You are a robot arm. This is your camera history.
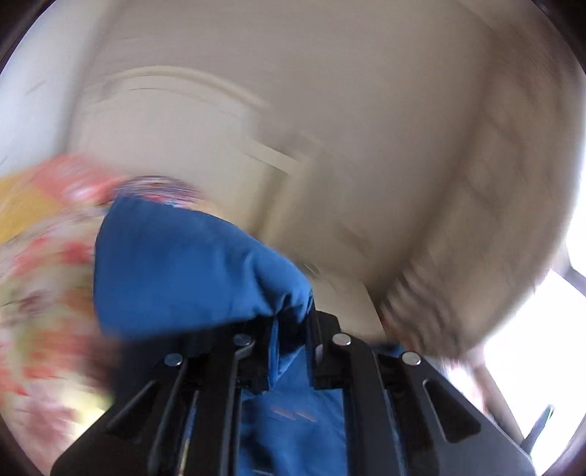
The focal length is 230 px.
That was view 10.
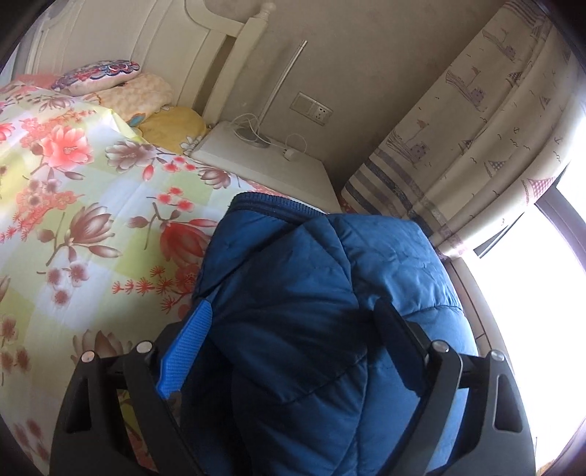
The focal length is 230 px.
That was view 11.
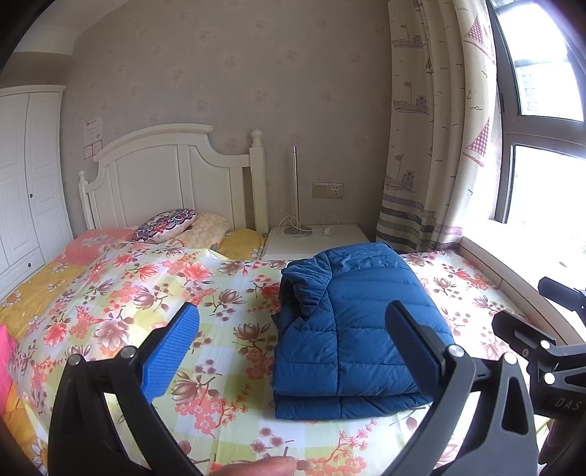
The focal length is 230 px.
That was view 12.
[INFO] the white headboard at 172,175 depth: 1.171 m
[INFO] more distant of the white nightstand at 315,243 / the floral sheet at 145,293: The white nightstand
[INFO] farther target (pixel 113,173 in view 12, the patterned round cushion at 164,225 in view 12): Pixel 113,173 in view 12
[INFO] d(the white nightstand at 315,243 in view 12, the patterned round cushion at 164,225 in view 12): 0.738 m
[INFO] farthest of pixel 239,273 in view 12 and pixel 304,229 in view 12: Pixel 304,229 in view 12
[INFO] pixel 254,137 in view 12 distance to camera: 1.095 m
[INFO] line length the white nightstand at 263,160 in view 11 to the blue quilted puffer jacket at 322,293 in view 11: 0.689 m
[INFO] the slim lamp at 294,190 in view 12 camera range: 1.224 m
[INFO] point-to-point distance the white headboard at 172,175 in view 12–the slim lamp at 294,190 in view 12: 0.738 m
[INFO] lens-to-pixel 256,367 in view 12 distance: 0.303 m
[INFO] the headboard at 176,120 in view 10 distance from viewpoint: 0.853 m
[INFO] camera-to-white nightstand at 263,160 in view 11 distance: 0.727 m
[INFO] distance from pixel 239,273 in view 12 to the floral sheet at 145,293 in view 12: 0.242 m
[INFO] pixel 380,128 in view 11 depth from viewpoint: 0.910 m
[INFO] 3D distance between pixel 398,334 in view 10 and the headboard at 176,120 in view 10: 1.367 m
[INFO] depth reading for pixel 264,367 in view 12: 0.301 m
